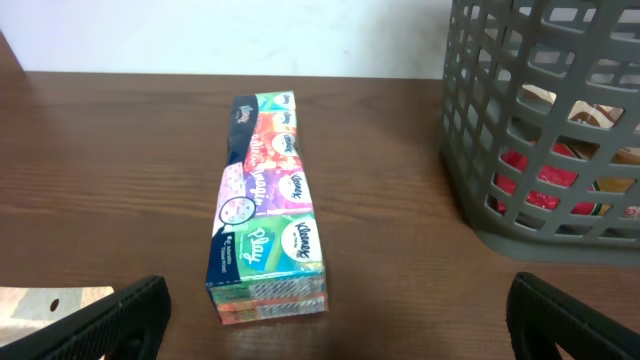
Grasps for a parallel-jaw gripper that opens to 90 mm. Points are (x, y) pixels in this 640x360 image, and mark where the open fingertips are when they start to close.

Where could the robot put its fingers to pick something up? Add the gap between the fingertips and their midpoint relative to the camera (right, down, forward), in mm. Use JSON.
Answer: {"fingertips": [[218, 178], [312, 170]], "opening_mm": 89, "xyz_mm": [-53, -6, 309]}

